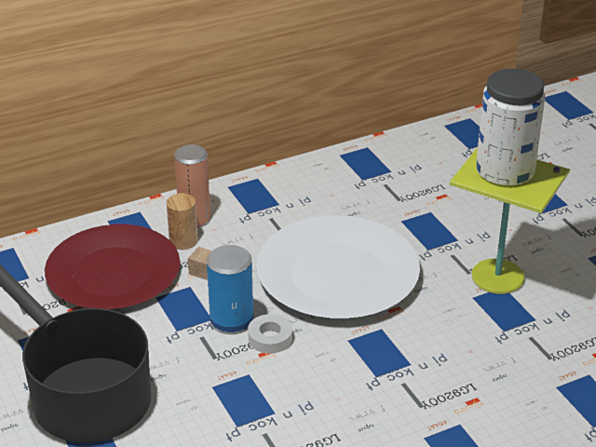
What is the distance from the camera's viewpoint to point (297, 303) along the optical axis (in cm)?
192.9

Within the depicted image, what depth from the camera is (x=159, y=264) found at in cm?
201.2

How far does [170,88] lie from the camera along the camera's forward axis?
2.418 meters

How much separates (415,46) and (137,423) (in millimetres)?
1190

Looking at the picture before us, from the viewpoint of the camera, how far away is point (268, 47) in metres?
2.470

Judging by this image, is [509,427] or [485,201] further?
[485,201]

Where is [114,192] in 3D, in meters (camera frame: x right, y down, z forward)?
(-0.360, -0.061, 2.492)

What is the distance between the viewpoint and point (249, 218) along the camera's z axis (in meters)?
2.125

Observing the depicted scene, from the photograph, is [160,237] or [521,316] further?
[160,237]

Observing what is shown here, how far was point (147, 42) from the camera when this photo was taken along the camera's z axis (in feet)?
7.673

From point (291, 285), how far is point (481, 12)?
37.91 inches

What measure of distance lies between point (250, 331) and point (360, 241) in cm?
28.6

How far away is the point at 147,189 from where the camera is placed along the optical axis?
8.288 ft

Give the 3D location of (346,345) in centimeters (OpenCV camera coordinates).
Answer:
(7.2, 18.0, 187.6)

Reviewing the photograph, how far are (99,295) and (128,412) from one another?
0.287 meters

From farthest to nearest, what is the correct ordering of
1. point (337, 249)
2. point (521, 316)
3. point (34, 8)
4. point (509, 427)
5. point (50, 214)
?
point (50, 214)
point (34, 8)
point (337, 249)
point (521, 316)
point (509, 427)

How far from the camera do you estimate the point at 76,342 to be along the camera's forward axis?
71.82 inches

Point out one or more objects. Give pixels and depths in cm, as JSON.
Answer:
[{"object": "jar", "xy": [510, 127], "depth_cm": 179.2}, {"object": "plate", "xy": [338, 266], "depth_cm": 201.7}]
